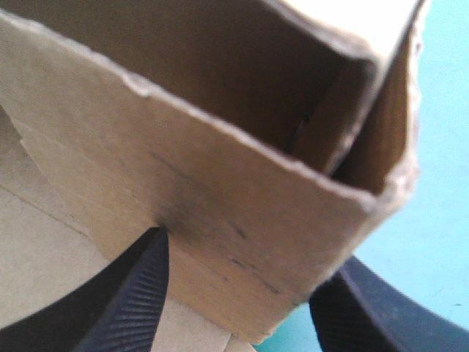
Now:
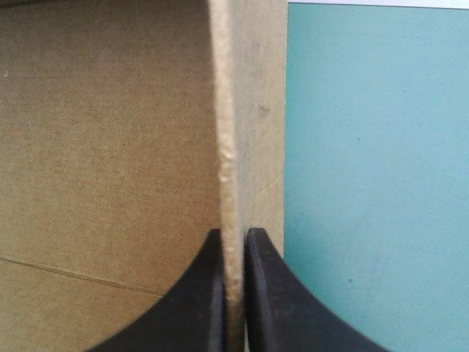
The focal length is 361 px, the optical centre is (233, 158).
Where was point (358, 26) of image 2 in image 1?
out of view
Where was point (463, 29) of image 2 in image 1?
out of view
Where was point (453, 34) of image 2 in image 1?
out of view
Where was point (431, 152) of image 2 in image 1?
out of view
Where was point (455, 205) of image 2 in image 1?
out of view
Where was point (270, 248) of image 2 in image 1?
on the gripper
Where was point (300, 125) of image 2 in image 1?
out of view
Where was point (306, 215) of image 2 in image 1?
out of view
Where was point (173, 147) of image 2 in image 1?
out of view
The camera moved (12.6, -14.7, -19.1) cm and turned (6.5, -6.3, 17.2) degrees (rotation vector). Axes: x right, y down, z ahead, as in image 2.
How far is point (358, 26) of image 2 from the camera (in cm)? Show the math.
Same point in image 1: out of view, so can't triangulate
Depth ≈ 51.8 cm
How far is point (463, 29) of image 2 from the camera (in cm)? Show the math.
Same point in image 1: out of view, so can't triangulate
Depth ≈ 47.5 cm
